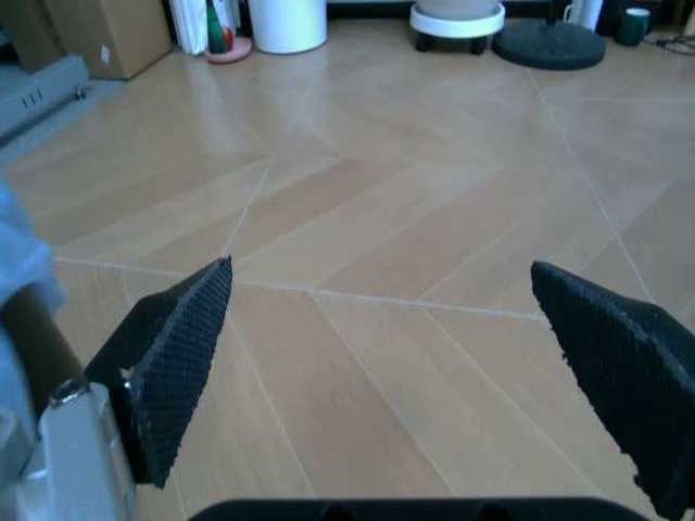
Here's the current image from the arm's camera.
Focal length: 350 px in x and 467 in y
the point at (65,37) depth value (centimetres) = 137.3
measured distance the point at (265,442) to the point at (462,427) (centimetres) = 26.6
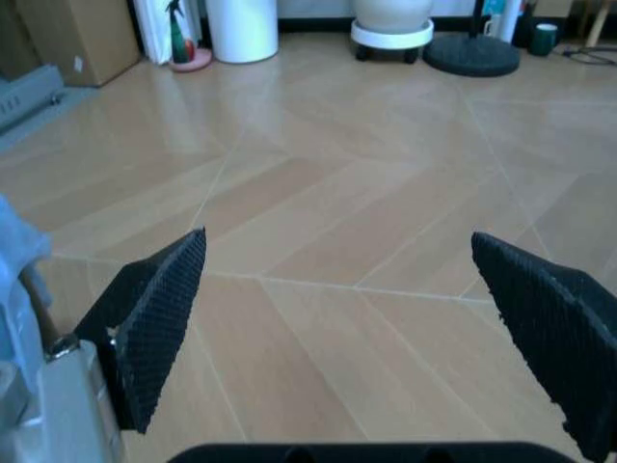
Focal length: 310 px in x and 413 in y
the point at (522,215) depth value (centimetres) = 73.0
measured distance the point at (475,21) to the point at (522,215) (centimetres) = 99.4
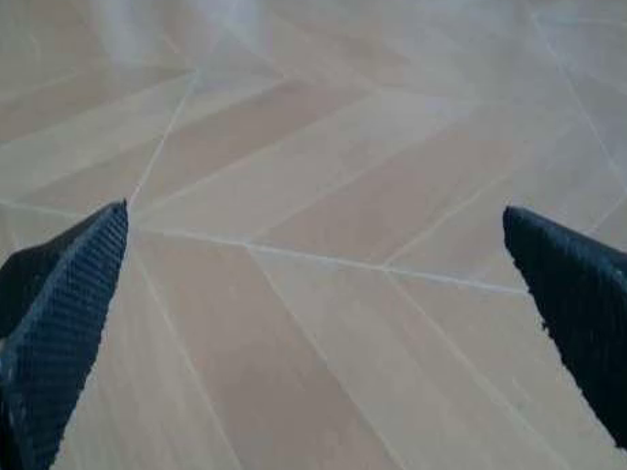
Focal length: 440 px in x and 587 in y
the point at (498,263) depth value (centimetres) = 65.4
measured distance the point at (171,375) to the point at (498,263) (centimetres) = 45.9
